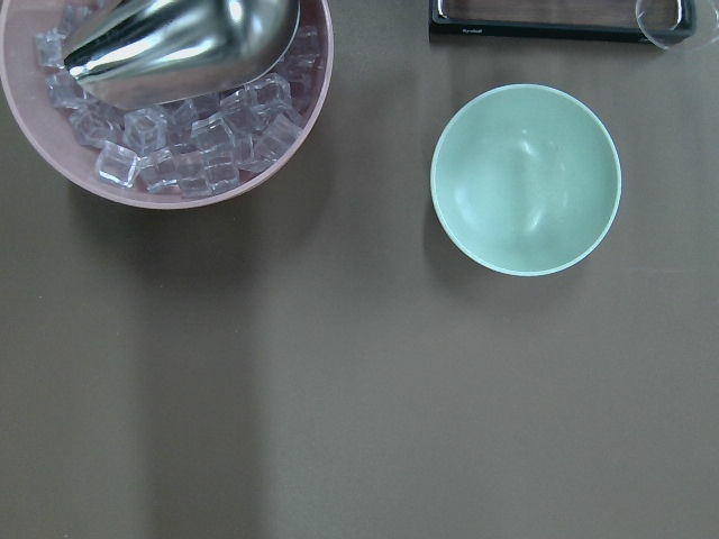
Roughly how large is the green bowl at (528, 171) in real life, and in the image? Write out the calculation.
True span ~ 13.6 cm
Edges: (526, 84), (526, 275)
Span in the image = 275 - 84 = 191 px
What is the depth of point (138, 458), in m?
0.396
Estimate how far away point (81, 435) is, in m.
0.395
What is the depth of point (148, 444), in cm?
39.7
